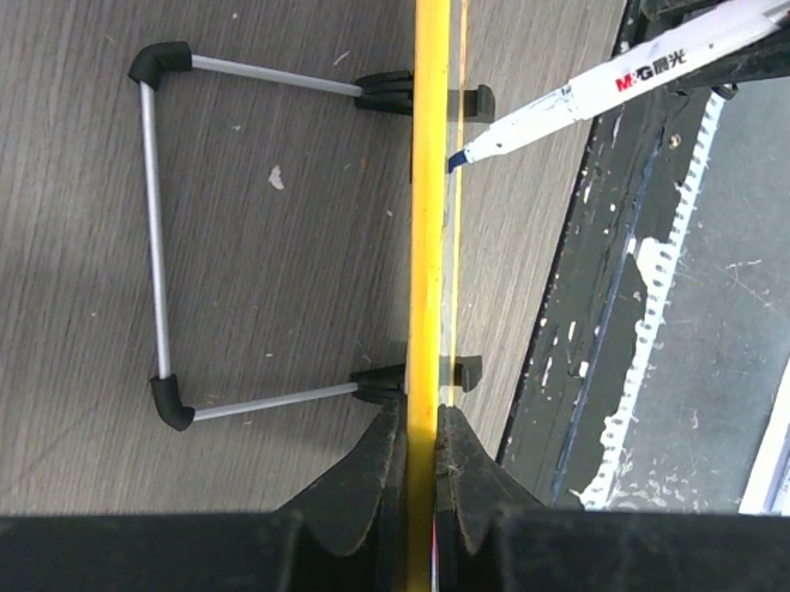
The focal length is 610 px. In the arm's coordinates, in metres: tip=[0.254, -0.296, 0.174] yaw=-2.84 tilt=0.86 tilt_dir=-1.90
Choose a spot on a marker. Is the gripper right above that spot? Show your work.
Marker: pixel (675, 57)
Going straight down, the gripper lands at: (222, 320)
Error right in the image: about 0.046 m
Error up in the image: about 0.081 m
Image right, in the arm's axes = (cos(yaw), sin(yaw)) = (cos(-2.84), sin(-2.84)) = (-0.955, -0.297)
Image up, in the arm's axes = (-sin(yaw), cos(yaw)) = (0.297, -0.955)
Move = error right * image right + error up * image up = 0.046 * (-0.955, -0.297) + 0.081 * (0.297, -0.955) = (-0.020, -0.091) m
Goal = tip + move = (0.254, -0.296) + (-0.020, -0.091) = (0.234, -0.387) m
Length of the move = sqrt((-0.020)^2 + (-0.091)^2) = 0.093 m
Lined up (within 0.02 m)? 0.093 >= 0.02, so no
